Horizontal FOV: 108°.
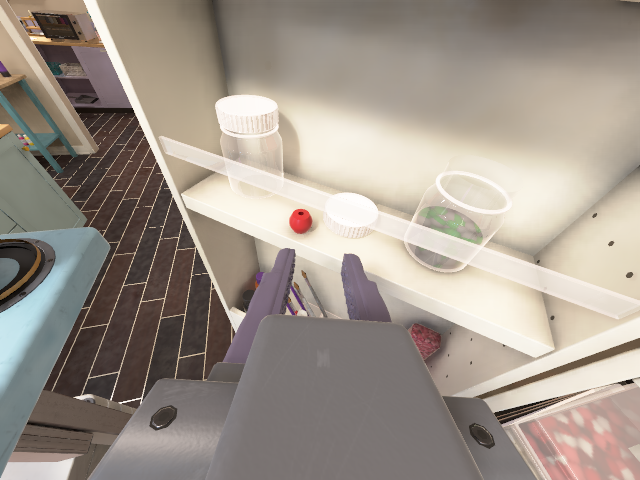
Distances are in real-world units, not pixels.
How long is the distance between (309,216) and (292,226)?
20 millimetres

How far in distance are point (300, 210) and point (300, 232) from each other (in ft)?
0.076

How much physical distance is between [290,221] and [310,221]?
0.021 m

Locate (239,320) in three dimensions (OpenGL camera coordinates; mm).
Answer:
(-176, -176, -512)

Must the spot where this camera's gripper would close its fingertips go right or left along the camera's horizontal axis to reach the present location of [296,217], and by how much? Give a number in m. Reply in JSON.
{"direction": "left", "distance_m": 0.023}

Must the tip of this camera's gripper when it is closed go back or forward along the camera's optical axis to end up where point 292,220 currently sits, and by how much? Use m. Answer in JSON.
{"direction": "forward", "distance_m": 0.072}

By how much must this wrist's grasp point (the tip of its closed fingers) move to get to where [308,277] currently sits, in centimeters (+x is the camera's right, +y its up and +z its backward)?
(-2.3, -6.3, -32.3)

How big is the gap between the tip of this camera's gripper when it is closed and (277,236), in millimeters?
97

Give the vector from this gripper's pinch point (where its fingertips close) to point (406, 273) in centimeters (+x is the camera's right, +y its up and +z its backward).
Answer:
(8.5, -1.7, -5.9)

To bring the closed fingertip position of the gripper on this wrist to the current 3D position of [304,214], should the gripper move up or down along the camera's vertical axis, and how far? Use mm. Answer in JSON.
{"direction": "up", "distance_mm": 42}

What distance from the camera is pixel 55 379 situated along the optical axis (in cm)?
126.8

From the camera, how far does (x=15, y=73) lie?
7.262 feet

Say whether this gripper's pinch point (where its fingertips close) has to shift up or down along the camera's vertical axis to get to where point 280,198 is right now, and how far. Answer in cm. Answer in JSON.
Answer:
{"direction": "up", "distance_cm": 6.7}

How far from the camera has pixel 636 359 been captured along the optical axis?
153mm

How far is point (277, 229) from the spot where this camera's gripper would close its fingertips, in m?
0.101

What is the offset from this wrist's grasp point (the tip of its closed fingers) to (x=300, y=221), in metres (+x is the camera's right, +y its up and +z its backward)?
(-0.019, 0.034, -0.069)

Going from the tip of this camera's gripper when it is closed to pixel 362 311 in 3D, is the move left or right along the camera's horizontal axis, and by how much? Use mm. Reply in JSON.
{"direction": "right", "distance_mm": 20}

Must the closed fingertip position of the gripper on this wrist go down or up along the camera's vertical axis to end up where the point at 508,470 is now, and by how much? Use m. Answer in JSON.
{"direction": "down", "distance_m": 0.029}

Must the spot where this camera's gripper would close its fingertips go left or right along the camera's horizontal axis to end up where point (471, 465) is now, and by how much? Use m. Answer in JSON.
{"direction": "right", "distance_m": 0.019}

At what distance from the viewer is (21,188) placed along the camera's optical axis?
4.743 ft
